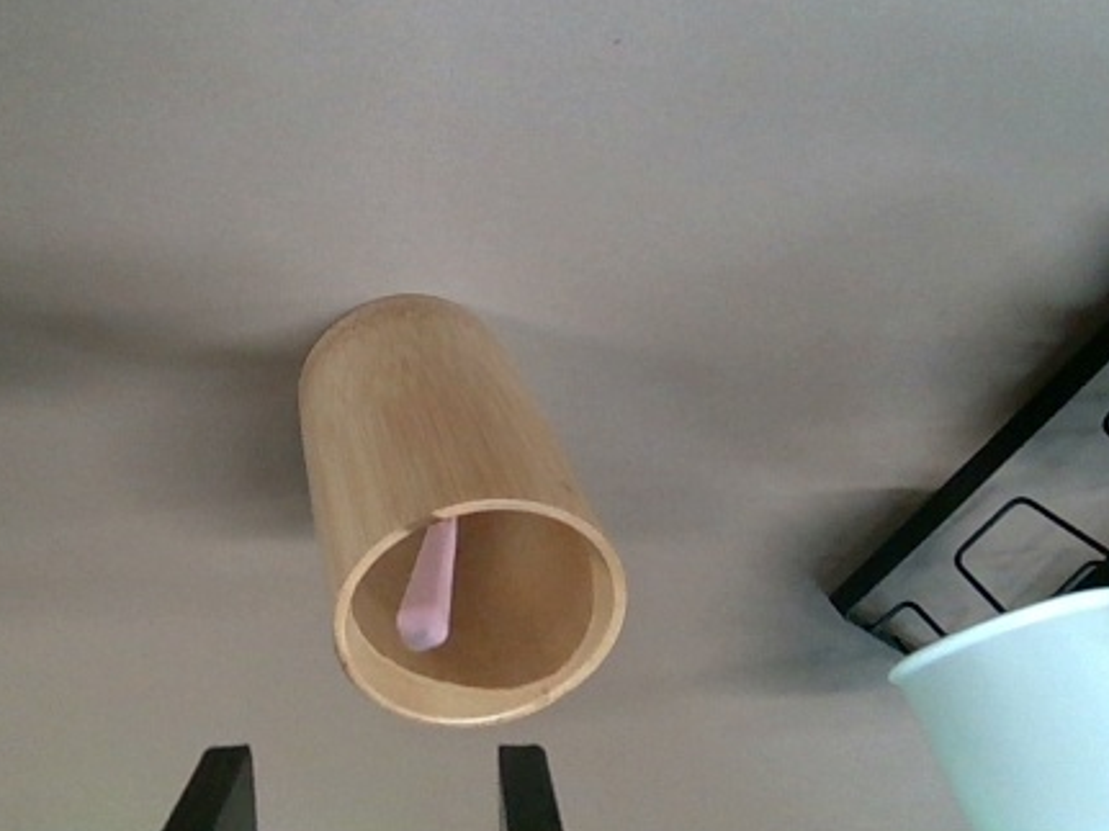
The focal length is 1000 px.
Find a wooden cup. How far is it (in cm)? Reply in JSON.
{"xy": [423, 428], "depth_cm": 27.3}
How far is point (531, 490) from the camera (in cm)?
25.1
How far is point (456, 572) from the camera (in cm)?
32.9
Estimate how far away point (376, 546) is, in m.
0.24
